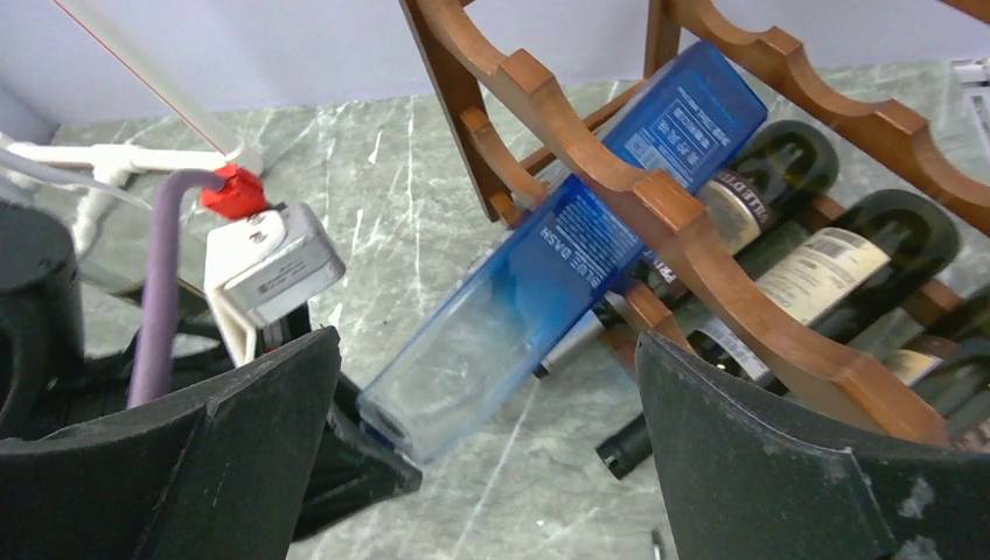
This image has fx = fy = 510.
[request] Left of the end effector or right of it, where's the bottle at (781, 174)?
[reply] right
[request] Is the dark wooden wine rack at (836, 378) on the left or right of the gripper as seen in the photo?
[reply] right
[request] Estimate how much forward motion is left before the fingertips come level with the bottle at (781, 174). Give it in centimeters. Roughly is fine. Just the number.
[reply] 23
